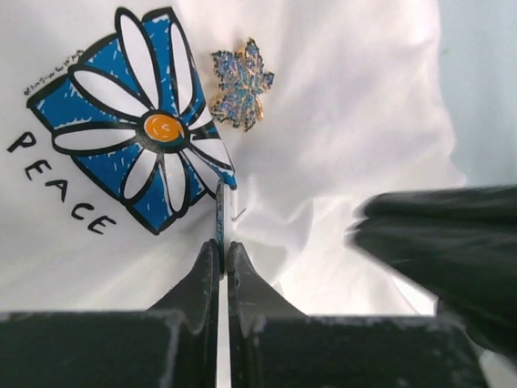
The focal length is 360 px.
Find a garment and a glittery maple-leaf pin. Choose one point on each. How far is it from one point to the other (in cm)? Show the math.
Garment: pixel (356, 127), depth ≈ 20.1 cm
Glittery maple-leaf pin: pixel (245, 80), depth ≈ 16.3 cm
Gap in the image plane ≈ 6.6 cm
Depth gap = 20.1 - 16.3 = 3.8 cm
Straight-line distance = √(gap in the image plane² + depth gap²) = √(6.6² + 3.8²) = 7.6 cm
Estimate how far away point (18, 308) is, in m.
0.14
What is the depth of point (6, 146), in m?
0.12
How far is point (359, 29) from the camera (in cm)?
18.9
